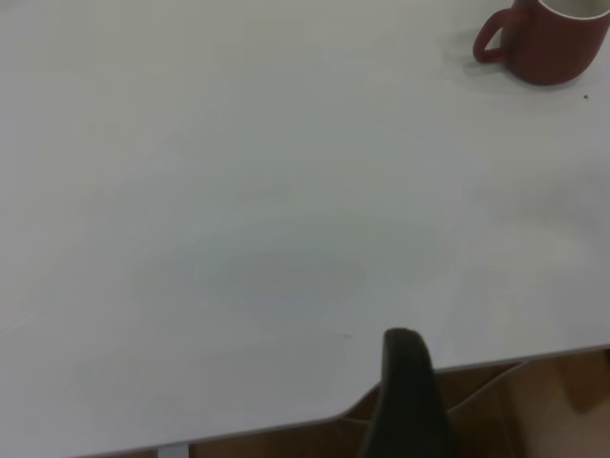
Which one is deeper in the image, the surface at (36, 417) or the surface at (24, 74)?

the surface at (24, 74)

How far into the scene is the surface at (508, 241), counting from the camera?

approx. 51.3 centimetres

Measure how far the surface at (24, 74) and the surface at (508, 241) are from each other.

approx. 50.0 centimetres

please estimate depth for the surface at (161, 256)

approx. 50.8 centimetres

